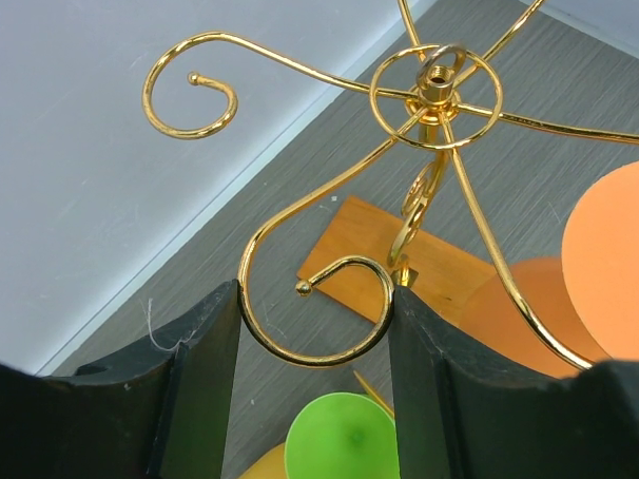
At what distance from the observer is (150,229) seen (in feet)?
1.698

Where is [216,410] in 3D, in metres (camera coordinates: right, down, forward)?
(-0.028, 0.046, 0.110)

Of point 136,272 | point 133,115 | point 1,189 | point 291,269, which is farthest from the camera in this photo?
point 136,272

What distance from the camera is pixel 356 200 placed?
0.497 meters

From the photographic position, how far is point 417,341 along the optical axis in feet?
0.322

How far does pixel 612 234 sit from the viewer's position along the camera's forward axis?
129 millimetres

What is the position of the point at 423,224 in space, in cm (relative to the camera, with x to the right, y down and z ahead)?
(12.4, -1.8, 49.5)

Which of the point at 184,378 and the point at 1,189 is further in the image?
the point at 1,189

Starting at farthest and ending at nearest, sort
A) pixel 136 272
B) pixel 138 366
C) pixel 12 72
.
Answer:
pixel 136 272, pixel 12 72, pixel 138 366

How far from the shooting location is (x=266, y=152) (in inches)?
22.31

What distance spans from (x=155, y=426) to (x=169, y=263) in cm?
49.5

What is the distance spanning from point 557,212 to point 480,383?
484 mm

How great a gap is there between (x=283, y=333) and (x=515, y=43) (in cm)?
49.1

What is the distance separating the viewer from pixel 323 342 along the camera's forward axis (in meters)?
0.468

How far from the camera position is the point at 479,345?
91 millimetres

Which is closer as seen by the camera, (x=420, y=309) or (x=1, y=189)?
(x=420, y=309)

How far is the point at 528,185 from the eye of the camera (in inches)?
19.25

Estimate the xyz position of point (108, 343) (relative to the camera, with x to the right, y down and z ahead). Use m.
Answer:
(-0.266, 0.131, 0.512)

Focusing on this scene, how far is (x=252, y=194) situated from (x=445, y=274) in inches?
10.43

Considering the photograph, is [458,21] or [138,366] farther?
[458,21]

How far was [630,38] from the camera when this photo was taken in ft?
1.774

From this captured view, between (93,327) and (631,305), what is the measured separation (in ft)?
1.849

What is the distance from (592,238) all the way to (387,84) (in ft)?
1.607
